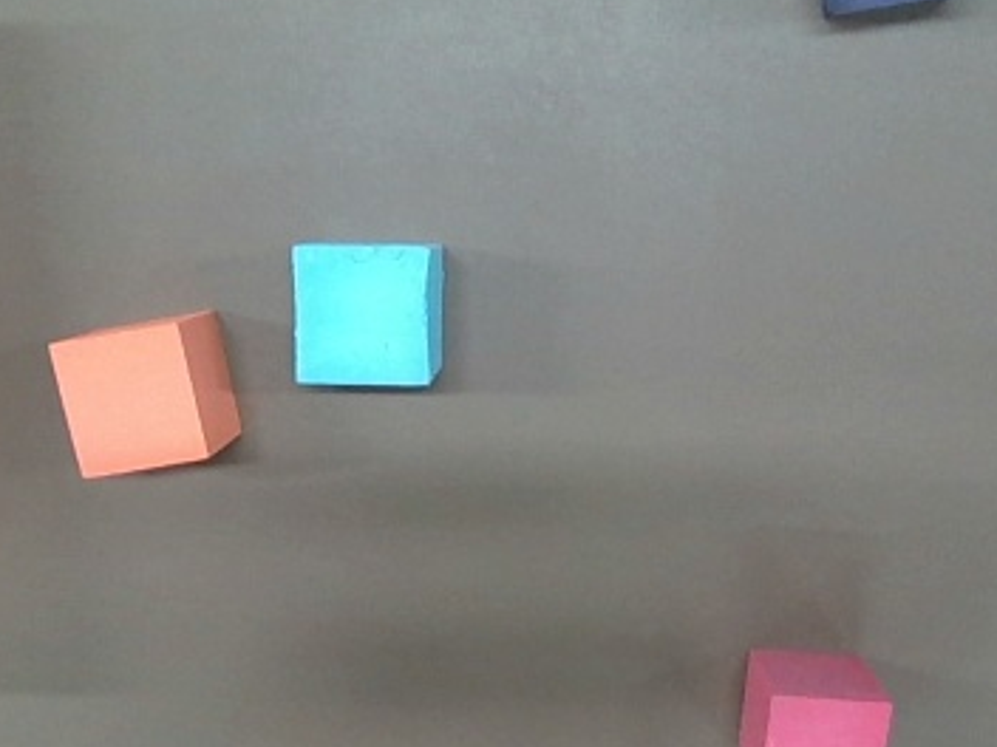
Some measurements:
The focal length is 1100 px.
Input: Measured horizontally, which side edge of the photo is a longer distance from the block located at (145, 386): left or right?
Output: Right.
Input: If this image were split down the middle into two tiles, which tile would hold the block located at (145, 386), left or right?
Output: Left.
